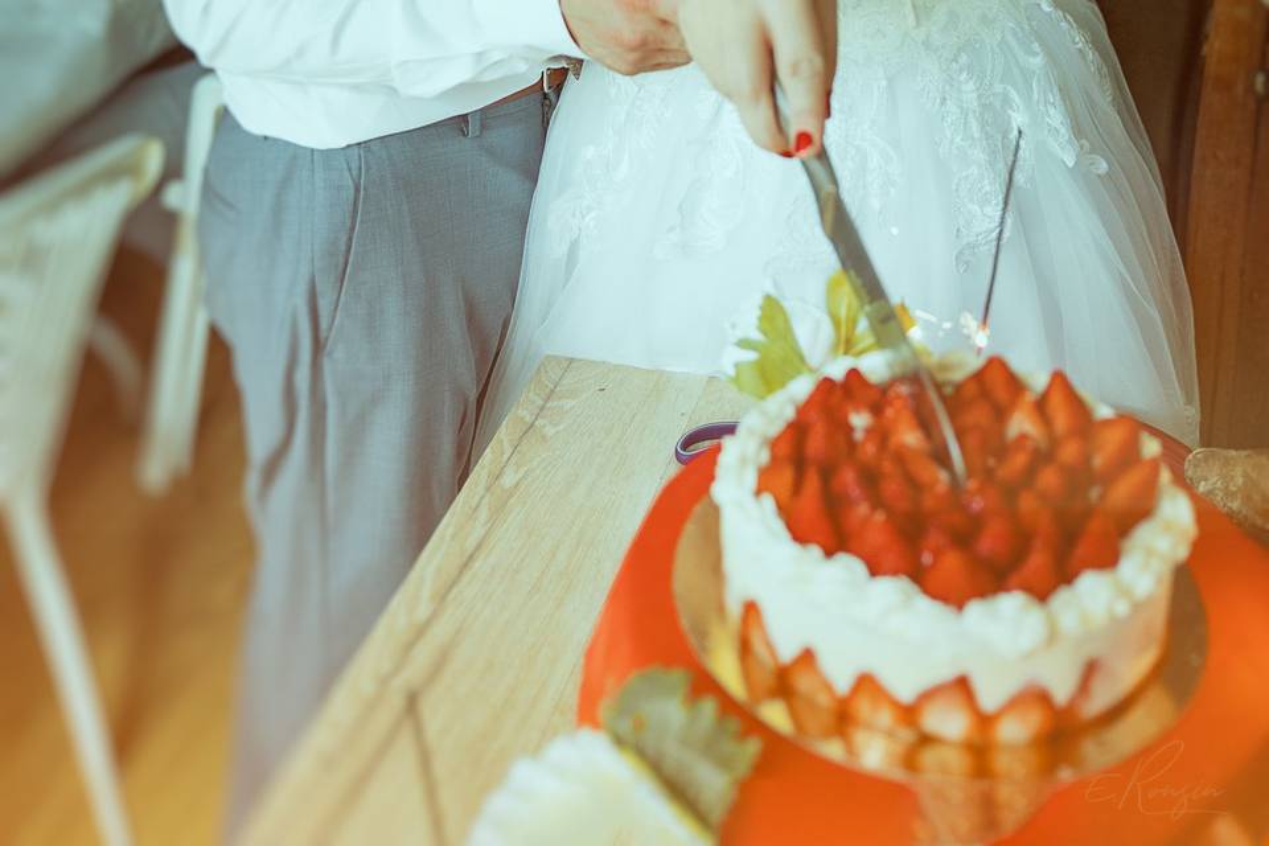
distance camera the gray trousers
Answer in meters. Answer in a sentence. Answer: The range from the camera to the gray trousers is 1.79 m.
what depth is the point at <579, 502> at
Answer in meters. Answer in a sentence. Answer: The camera is separated from the point at <579, 502> by 2.12 m.
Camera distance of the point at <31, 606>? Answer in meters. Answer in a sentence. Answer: From where the picture was taken, the point at <31, 606> is about 1.30 m away.
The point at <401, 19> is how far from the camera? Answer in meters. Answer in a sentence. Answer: The distance from the camera to the point at <401, 19> is 2.00 m.
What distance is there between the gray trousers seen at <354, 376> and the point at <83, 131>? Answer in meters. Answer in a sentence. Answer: The straight-line distance between the gray trousers seen at <354, 376> and the point at <83, 131> is 0.50 m.
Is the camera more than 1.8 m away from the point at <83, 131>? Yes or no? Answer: No.
